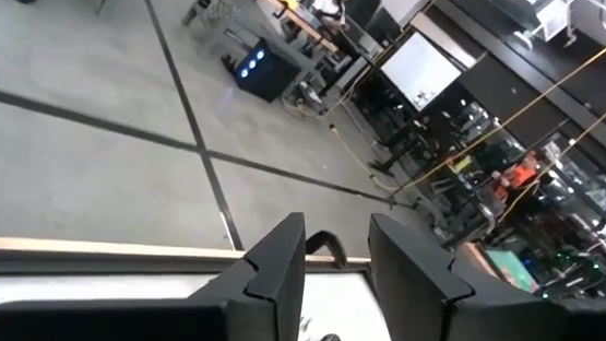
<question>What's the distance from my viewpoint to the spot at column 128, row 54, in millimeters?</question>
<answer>2436 mm from the camera.</answer>
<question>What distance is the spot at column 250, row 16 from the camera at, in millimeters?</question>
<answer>Roughly 3210 mm.</answer>
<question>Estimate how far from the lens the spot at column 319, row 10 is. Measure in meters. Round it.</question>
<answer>3.61 m, roughly.</answer>
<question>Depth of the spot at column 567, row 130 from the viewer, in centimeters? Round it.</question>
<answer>Somewhere near 411 cm.</answer>
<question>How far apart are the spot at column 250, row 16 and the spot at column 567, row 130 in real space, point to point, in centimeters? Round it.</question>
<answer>approx 383 cm</answer>
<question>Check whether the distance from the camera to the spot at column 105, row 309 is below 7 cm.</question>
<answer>yes</answer>
